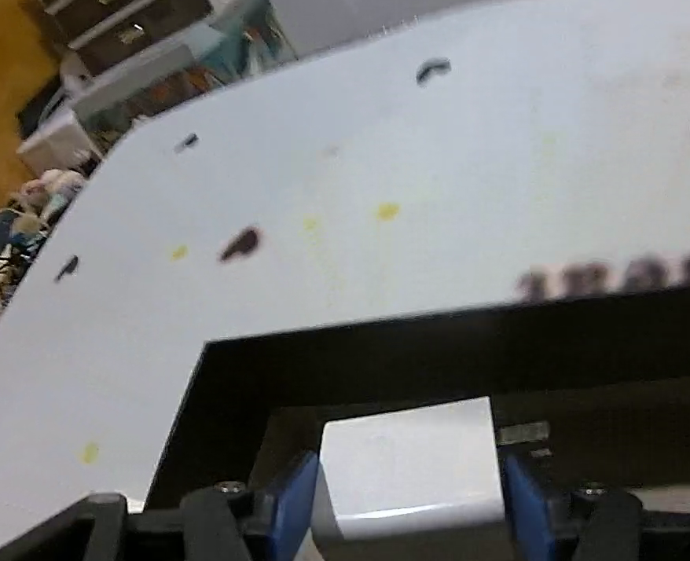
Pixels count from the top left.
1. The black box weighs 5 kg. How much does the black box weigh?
The black box weighs 5 kg.
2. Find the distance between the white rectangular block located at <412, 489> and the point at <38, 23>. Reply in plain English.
146.2 centimetres or so.
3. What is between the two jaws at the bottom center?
It is a white, box-shaped block.
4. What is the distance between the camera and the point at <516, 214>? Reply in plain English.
Around 27.7 centimetres.
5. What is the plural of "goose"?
The plural of "goose" is "geese".
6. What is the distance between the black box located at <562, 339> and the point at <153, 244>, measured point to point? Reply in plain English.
Around 34.4 centimetres, point to point.
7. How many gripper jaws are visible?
There are two gripper jaws visible.
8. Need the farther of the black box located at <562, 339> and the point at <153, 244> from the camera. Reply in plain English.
The farther one is the point at <153, 244>.
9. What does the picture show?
A gripper with blue pads holds a white block over a black open box on a white surface with dark and yellow marks.
